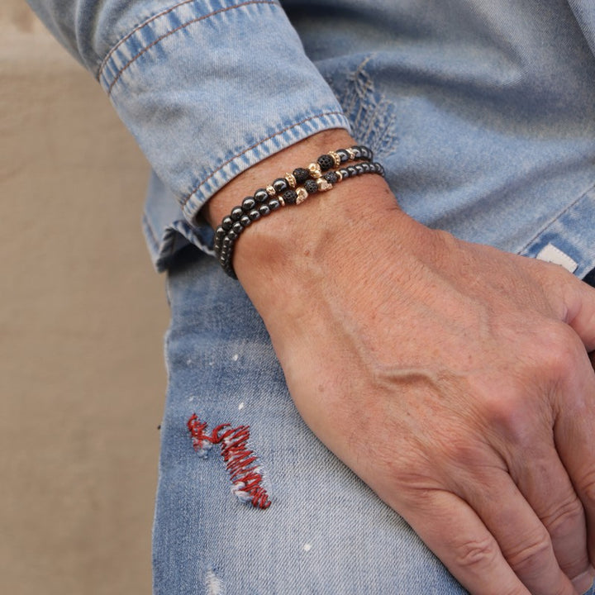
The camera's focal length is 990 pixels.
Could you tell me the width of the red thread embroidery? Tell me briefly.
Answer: Width-wise, the red thread embroidery comes in at 13 mm.
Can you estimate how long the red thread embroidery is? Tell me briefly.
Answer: Tip to tip, the red thread embroidery measures about 43 mm.
